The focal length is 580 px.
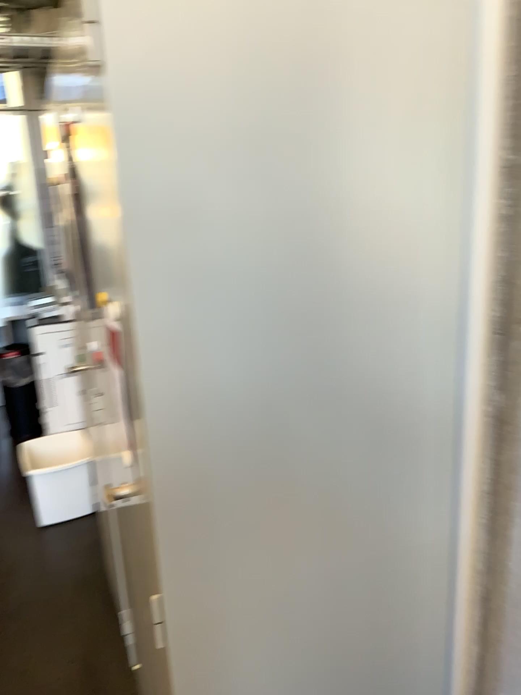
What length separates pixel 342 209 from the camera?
2.55 feet

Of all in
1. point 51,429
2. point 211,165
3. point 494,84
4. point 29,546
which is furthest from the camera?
point 51,429

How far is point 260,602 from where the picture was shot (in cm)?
89

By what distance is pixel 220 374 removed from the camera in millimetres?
777

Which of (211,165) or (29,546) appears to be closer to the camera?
(211,165)

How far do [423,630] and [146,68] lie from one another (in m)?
1.00

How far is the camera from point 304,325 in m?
0.80

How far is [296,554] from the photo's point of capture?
2.91ft

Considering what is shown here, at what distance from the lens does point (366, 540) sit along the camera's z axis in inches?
36.6

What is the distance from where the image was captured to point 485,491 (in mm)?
901

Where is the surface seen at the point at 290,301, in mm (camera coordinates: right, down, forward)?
(42, -52, 784)

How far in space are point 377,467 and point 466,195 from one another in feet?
1.42

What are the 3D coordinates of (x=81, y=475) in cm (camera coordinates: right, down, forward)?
(-89, 68, 290)

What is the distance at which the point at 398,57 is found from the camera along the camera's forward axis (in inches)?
30.3

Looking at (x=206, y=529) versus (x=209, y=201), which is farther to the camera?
(x=206, y=529)

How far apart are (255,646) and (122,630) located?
1.32 metres

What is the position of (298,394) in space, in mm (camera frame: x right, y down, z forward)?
(56, 77, 823)

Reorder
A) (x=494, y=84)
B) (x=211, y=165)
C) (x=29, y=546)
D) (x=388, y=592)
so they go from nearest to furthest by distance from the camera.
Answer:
(x=211, y=165), (x=494, y=84), (x=388, y=592), (x=29, y=546)

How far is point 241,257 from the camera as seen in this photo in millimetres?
749

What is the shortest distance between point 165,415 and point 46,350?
2.52 metres

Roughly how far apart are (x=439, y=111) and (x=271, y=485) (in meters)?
0.58

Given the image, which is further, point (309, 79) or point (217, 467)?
point (217, 467)

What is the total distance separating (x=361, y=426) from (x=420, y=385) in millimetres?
123
